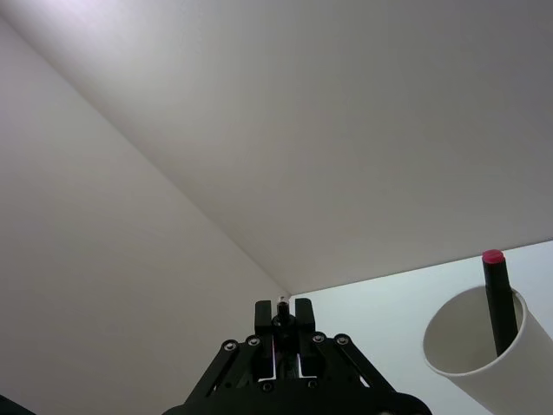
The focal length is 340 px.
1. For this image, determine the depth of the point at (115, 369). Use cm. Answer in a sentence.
In this image, the depth of the point at (115, 369) is roughly 70.7 cm.
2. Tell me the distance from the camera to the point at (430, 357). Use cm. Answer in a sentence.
The point at (430, 357) sits 27.8 cm from the camera.
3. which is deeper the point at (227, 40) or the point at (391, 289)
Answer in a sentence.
Given the point at (227, 40) and the point at (391, 289), the farther one from the lens is the point at (391, 289).
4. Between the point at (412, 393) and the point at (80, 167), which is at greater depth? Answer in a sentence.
Between the point at (80, 167) and the point at (412, 393), the one that lies farther from the camera is the point at (80, 167).
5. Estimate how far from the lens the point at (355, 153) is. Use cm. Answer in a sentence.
The distance from the camera to the point at (355, 153) comes out to 49.0 cm.
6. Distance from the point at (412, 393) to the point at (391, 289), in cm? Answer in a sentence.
The actual distance between the point at (391, 289) and the point at (412, 393) is close to 20.2 cm.
